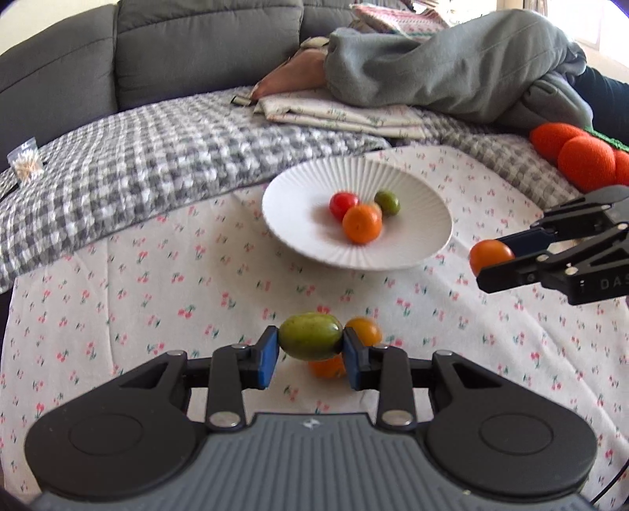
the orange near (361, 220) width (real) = 4.1 cm
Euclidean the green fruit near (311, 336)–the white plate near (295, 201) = 23.3 cm
